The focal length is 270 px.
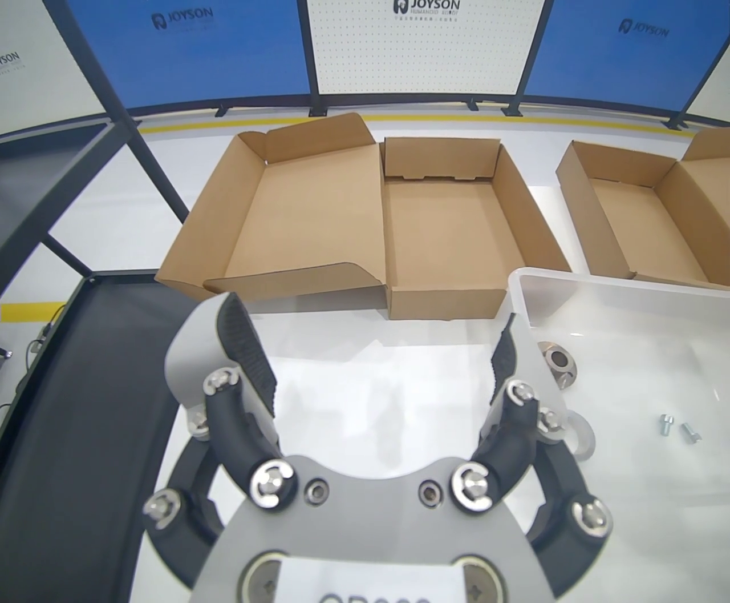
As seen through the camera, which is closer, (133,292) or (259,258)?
(259,258)

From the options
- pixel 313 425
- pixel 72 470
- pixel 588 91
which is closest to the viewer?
pixel 313 425

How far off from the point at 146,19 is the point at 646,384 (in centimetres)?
253.1

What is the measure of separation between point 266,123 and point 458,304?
2.00 metres

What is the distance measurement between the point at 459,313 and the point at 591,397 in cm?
17.0

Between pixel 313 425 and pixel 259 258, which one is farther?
pixel 259 258

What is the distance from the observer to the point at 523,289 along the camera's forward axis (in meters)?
0.29

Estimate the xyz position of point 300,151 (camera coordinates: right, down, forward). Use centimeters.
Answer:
(-10.4, -25.9, 46.3)

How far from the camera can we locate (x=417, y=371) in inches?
12.43

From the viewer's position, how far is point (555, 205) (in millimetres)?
464

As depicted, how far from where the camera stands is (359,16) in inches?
55.97

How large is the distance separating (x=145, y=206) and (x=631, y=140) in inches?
105.33

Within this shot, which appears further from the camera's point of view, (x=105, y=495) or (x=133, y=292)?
(x=133, y=292)

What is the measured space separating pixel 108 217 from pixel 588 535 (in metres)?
1.78

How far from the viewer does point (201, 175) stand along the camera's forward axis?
1.48m

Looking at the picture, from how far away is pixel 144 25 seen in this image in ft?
4.50

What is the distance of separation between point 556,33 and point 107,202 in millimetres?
2513

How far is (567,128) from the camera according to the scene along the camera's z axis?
155.9 cm

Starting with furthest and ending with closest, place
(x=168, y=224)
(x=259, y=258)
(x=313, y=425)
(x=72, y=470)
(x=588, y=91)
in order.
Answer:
(x=588, y=91)
(x=168, y=224)
(x=72, y=470)
(x=259, y=258)
(x=313, y=425)

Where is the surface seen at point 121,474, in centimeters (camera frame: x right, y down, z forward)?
(-39.6, 28.2, 41.8)

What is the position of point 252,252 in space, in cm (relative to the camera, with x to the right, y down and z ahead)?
(-14.9, -6.8, 37.2)

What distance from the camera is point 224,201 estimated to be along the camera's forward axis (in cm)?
38.3

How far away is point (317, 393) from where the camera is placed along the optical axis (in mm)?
307
